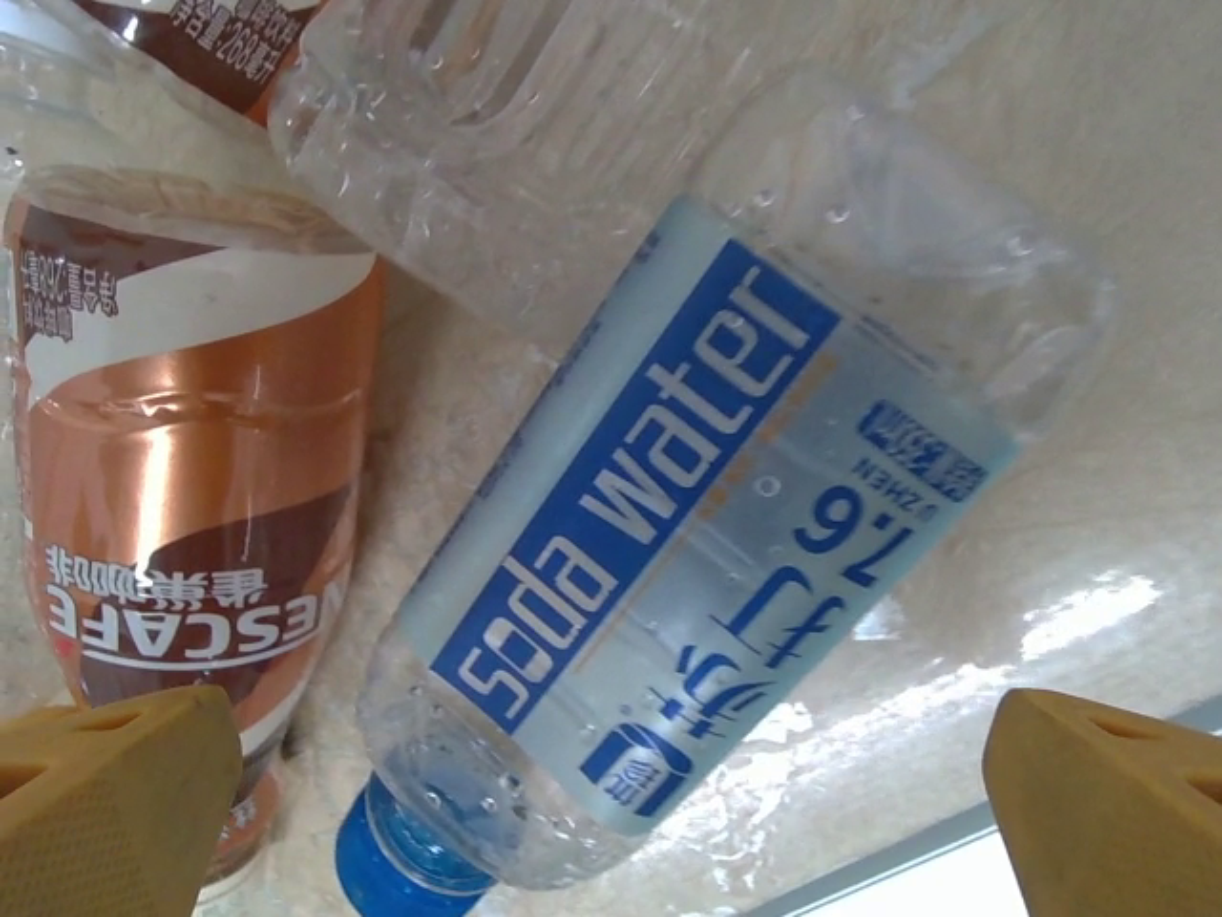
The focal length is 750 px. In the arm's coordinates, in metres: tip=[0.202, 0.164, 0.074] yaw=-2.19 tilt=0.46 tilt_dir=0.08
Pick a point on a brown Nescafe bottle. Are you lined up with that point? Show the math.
Brown Nescafe bottle: pixel (172, 495)
Where the gripper would land: (630, 697)
Gap right in the picture ≈ -0.076 m
Gap up in the picture ≈ 0.023 m
Picture right, in the arm's axes = (cos(yaw), sin(yaw)) = (cos(-2.19), sin(-2.19)) = (-0.580, -0.814)
Picture up, in the arm's axes = (-sin(yaw), cos(yaw)) = (0.814, -0.580)
Move = gap right × picture right + gap up × picture up = -0.076 × (-0.580, -0.814) + 0.023 × (0.814, -0.580) = (0.063, 0.049) m
Goal = tip + move = (0.202, 0.164) + (0.063, 0.049) = (0.265, 0.213) m
Length of the move = √(0.063² + 0.049²) = 0.080 m
Lined up (within 0.02 m)? 0.080 ≥ 0.02, so no
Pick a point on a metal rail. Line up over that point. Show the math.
Metal rail: pixel (883, 866)
Where the gripper would land: (630, 697)
Gap right in the picture ≈ 0.037 m
Gap up in the picture ≈ -0.055 m
Picture right, in the arm's axes = (cos(yaw), sin(yaw)) = (cos(-2.19), sin(-2.19)) = (-0.580, -0.814)
Picture up, in the arm's axes = (-sin(yaw), cos(yaw)) = (0.814, -0.580)
Move = gap right × picture right + gap up × picture up = 0.037 × (-0.580, -0.814) + (-0.055) × (0.814, -0.580) = (-0.066, 0.002) m
Goal = tip + move = (0.202, 0.164) + (-0.066, 0.002) = (0.136, 0.166) m
Length of the move = √((-0.066)² + 0.002²) = 0.066 m
Lined up to begin with (within 0.02 m)? 0.066 ≥ 0.02, so no
